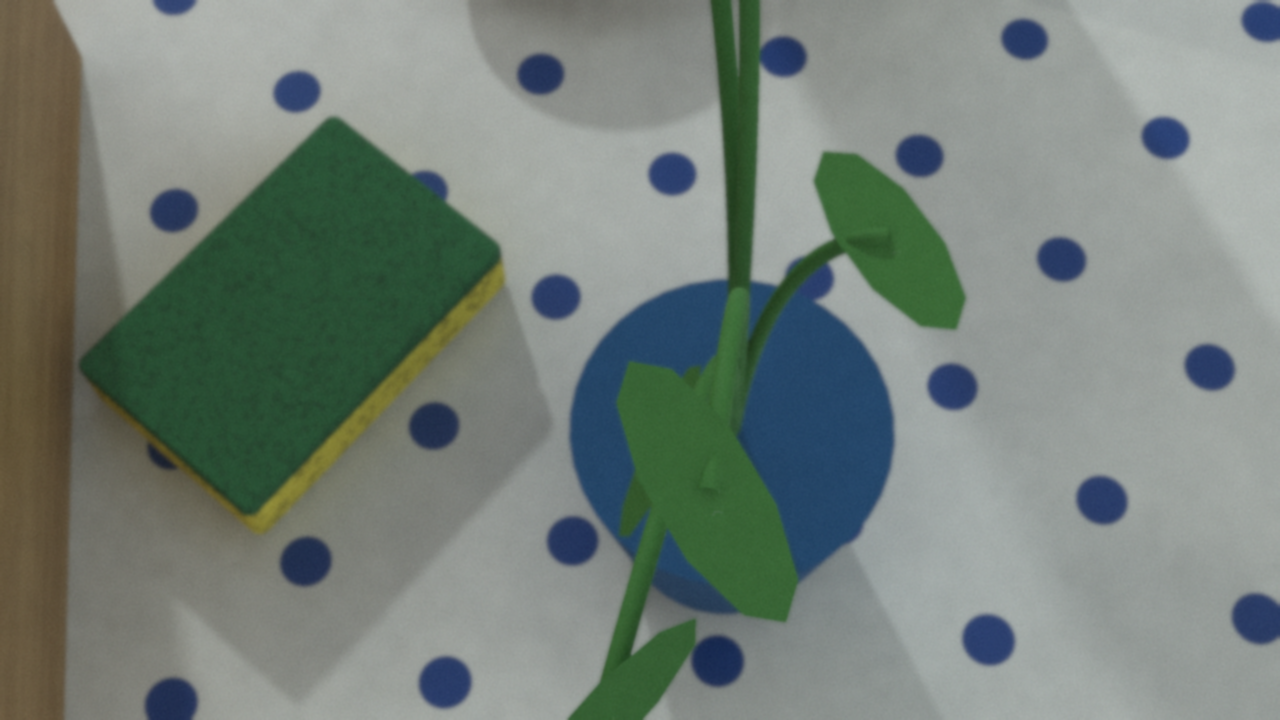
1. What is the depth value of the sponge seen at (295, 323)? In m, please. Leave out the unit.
0.612
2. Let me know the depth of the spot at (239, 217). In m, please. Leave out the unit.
0.625
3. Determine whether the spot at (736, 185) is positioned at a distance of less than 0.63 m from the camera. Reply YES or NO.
YES
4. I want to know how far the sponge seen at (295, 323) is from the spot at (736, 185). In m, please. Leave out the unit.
0.224
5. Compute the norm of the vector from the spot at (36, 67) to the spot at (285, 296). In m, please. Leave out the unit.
0.100
